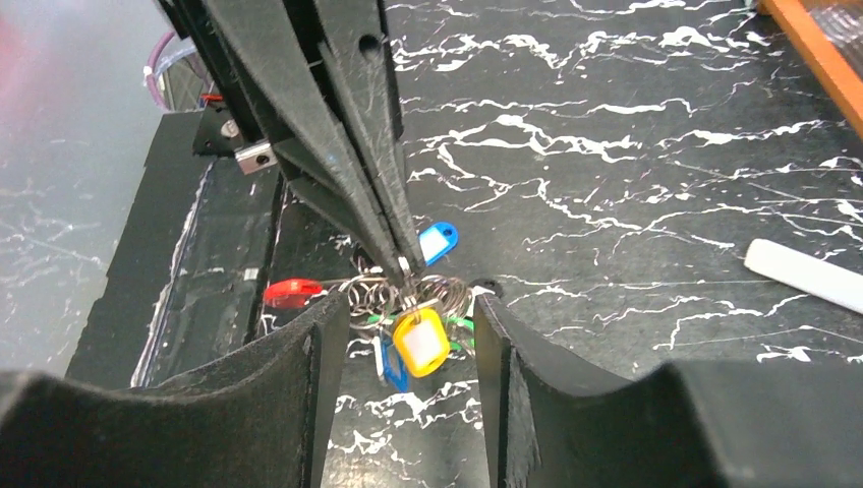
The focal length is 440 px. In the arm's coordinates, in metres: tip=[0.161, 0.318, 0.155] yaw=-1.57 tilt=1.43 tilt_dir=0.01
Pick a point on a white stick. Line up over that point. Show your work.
White stick: pixel (807, 273)
Where the gripper would land: (414, 320)
Error right in the image ≈ 0.240 m
Error up in the image ≈ 0.064 m
Image right, in the arm's axes = (cos(yaw), sin(yaw)) = (cos(-1.57), sin(-1.57)) = (0.001, -1.000)
Image up, in the arm's axes = (-sin(yaw), cos(yaw)) = (1.000, 0.001)
Move = error right · image right + error up · image up = 0.240 · (0.001, -1.000) + 0.064 · (1.000, 0.001) = (0.064, -0.240) m
New position = tip + move = (0.161, 0.318) + (0.064, -0.240) = (0.225, 0.078) m
Length of the move = √(0.064² + (-0.240)²) = 0.248 m
Lined up before moving (within 0.02 m)? 0.248 ≥ 0.02, so no
